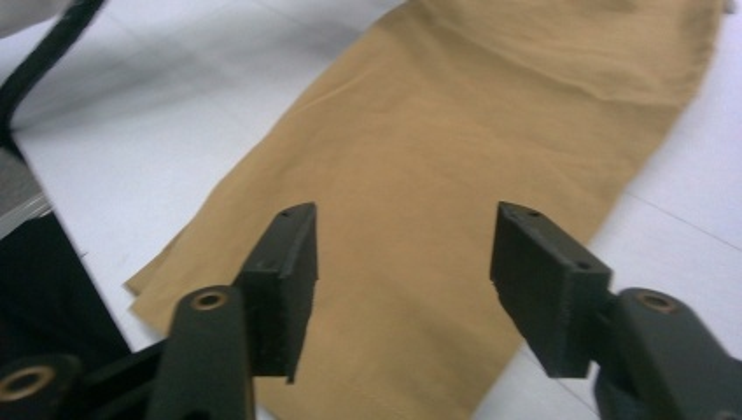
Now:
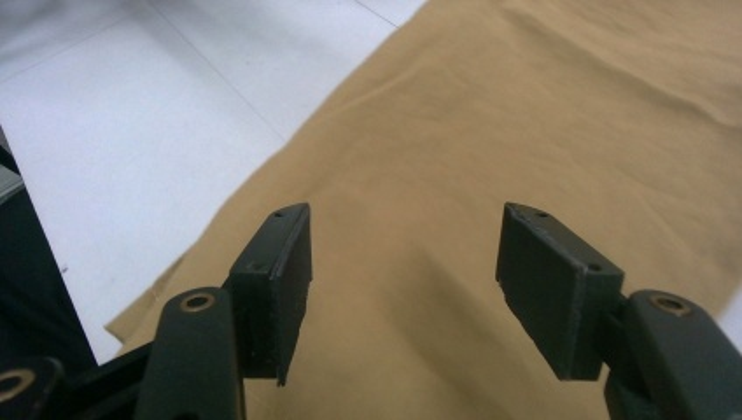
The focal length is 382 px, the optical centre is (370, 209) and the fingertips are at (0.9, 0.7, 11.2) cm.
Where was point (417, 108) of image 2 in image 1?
[368, 103]
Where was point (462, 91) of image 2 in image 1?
[403, 90]
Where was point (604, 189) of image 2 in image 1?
[517, 154]
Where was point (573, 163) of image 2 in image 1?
[493, 137]
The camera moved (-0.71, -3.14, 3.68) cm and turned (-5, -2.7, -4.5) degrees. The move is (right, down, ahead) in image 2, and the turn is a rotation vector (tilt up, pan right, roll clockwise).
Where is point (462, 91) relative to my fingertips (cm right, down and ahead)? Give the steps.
Same point in image 1: (403, 90)
Lens distortion: small
Without the rotation = (403, 90) rotated by (5, 2.7, 4.5) degrees = (434, 55)
Disparity in y = 55 - 91 = -36 px
Pixels from centre = 55 - 209 = -154 px
Depth = (focal length * move down - pixels from centre * move ahead) / disparity = (382 * (-3.14) - (-154) * 3.68) / (-36) = (-1199.48 - (-566.72)) / (-36) = -632.76 / (-36) = 17.6 cm
Right of the camera = (x - centre x) * depth / focal length = (462 - 370) * 17.6 / 382 = 4.2 cm
Down from the camera = (y - centre y) * depth / focal length = (91 - 209) * 17.6 / 382 = -5.4 cm
From the fingertips = (right, down, depth) - fingertips = (4.2, -5.4, 17.6) - (0.9, 0.7, 11.2) = (3.3, -6.1, 6.4) cm
Is that point where the fingertips would close? no
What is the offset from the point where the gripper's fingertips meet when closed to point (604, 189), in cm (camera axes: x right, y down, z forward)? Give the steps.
Same point in image 1: (517, 154)
Lens distortion: small
Without the rotation = (517, 154) rotated by (5, 2.7, 4.5) degrees = (546, 131)
Disparity in x = 546 - 604 = -58 px
Pixels from centre = 546 - 370 = 176 px
Depth = (focal length * move right - pixels from centre * move ahead) / disparity = (382 * (-0.71) - 176 * 3.68) / (-58) = (-271.22 - 647.68) / (-58) = -918.9 / (-58) = 15.8 cm
Right of the camera = (x - centre x) * depth / focal length = (604 - 370) * 15.8 / 382 = 9.7 cm
Down from the camera = (y - centre y) * depth / focal length = (189 - 209) * 15.8 / 382 = -0.8 cm
From the fingertips = (right, down, depth) - fingertips = (9.7, -0.8, 15.8) - (0.9, 0.7, 11.2) = (8.8, -1.5, 4.6) cm
Is that point where the fingertips would close? no
